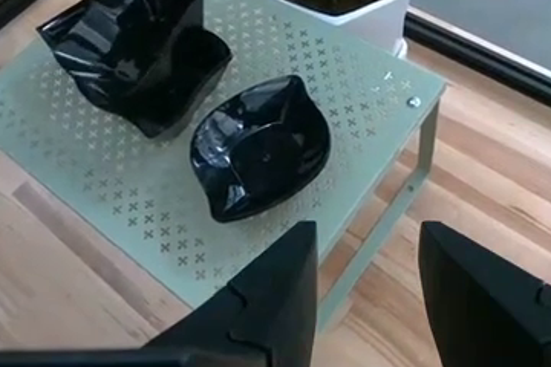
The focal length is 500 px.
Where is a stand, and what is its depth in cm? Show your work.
Pixel: (60, 132)
Opposite edges: (119, 248), (289, 8)
Apparent size = √((289 − 119)² + (248 − 8)²) = 294 px
True size ≈ 22.7 cm
Distance from the camera = focal length × true size ÷ apparent size = 500 × 22.7 ÷ 294 = 38.6 cm
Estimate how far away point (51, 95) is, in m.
0.394
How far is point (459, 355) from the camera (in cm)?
8.2
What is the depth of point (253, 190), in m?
0.308
